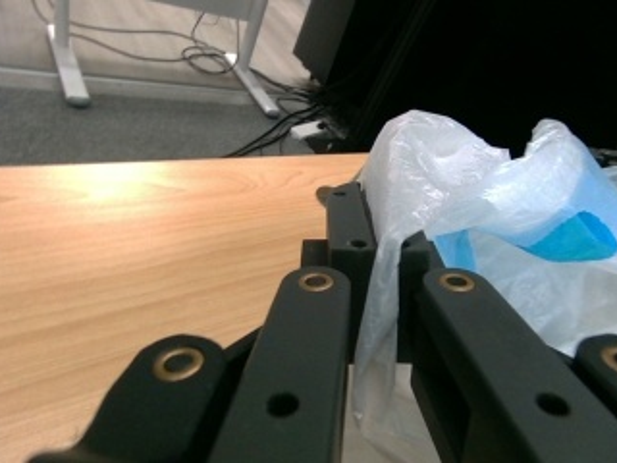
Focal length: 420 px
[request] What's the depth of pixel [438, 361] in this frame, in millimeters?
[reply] About 74 mm
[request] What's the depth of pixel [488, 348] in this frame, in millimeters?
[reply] About 59 mm
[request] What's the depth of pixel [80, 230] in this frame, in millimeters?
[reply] About 344 mm
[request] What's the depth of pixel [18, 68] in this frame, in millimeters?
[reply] About 1436 mm
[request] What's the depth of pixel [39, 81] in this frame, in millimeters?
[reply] About 1439 mm
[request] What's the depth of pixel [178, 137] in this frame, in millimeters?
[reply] About 1521 mm
